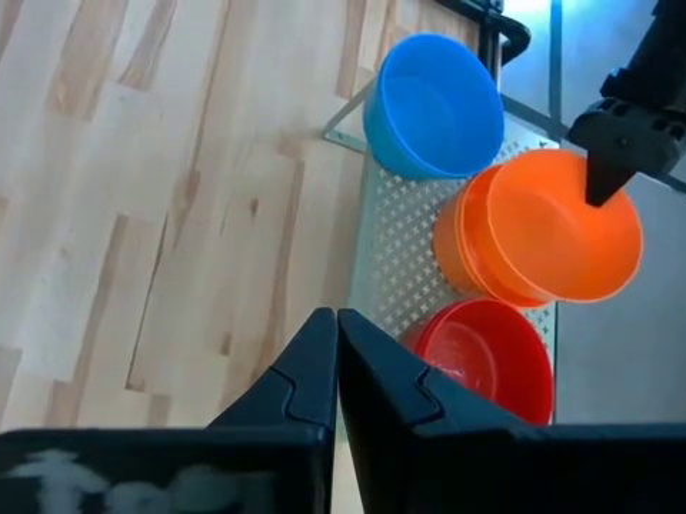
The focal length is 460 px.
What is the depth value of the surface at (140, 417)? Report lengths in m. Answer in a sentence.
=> The camera is 0.400 m from the surface at (140, 417).
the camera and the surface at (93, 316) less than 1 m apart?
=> Yes
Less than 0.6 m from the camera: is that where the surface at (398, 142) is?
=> Yes
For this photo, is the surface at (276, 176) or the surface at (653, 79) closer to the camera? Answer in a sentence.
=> That's the surface at (653, 79).
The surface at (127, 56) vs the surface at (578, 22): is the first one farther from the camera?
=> No
